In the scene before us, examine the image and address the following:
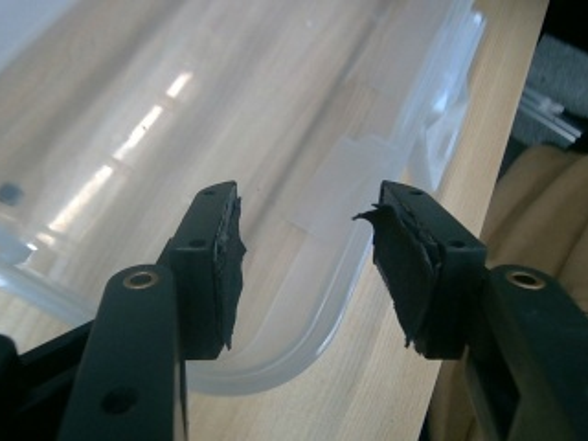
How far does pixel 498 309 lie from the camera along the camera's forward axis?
0.227 feet

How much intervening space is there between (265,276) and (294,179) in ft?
0.21

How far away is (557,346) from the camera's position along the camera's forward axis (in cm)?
5.9

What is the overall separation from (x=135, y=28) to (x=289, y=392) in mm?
239

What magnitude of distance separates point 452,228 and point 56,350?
3.17 inches

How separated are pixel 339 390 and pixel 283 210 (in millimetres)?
103

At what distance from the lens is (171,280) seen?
0.239ft

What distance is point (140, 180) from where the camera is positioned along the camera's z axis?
0.22 m

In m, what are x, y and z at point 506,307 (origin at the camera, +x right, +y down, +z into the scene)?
(0.035, 0.014, 0.067)

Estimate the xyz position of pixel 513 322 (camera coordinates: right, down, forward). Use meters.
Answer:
(0.035, 0.016, 0.064)

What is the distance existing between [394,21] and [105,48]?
0.698ft

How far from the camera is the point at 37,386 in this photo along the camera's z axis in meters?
0.06

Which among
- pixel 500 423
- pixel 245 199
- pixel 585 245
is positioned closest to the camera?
pixel 500 423

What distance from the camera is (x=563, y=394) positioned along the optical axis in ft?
0.17

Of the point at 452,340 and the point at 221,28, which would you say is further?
the point at 221,28

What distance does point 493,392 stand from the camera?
7.0cm

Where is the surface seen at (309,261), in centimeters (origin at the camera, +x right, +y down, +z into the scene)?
(0.9, 2.4, 22.8)

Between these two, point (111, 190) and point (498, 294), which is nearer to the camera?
point (498, 294)

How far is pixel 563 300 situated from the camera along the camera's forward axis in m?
0.07

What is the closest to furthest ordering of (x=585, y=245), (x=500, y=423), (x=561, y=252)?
1. (x=500, y=423)
2. (x=585, y=245)
3. (x=561, y=252)

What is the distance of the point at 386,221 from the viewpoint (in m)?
0.11

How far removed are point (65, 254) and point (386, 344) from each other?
17.8 centimetres

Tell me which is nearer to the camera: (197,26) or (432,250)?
(432,250)
